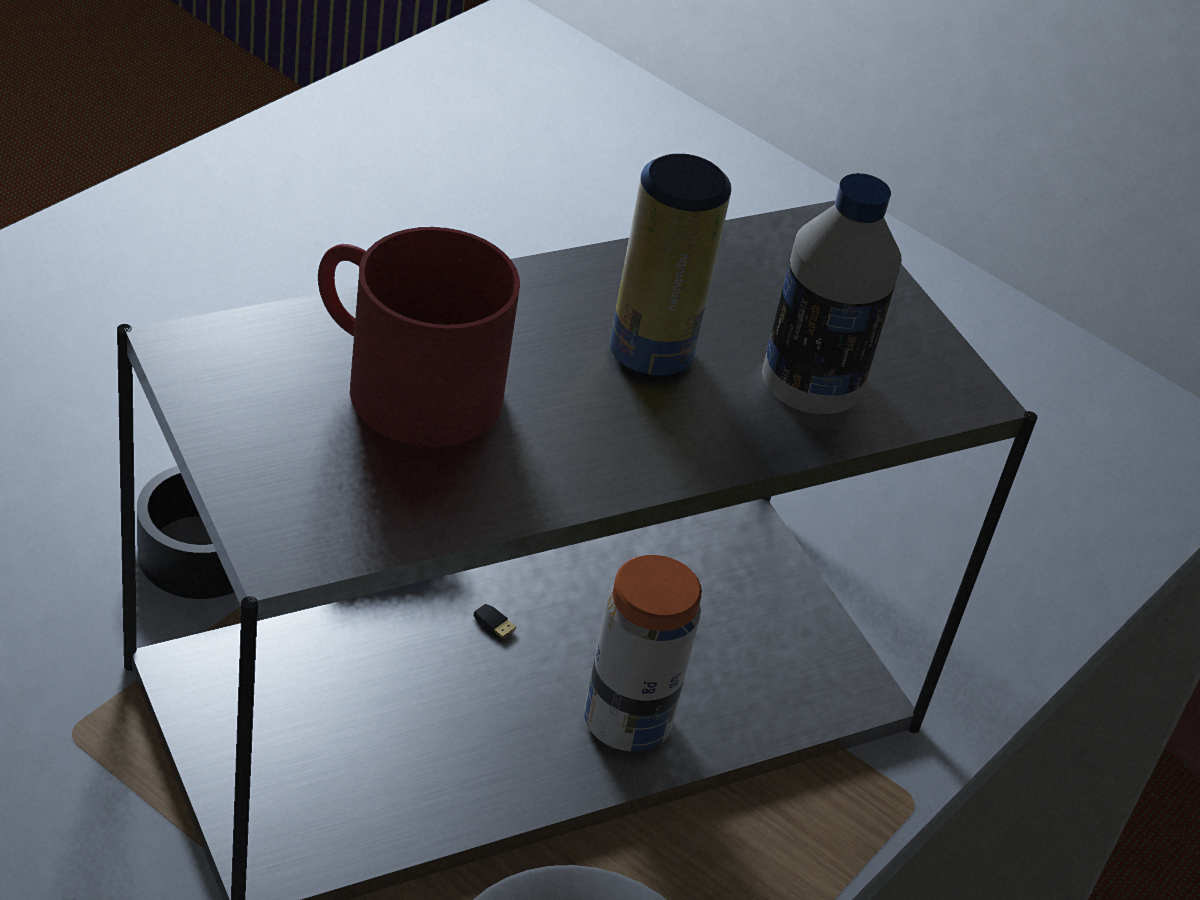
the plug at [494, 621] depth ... 1.50 metres
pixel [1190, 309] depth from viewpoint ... 1.80 metres
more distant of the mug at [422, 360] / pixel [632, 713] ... pixel [632, 713]
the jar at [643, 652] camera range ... 1.37 metres
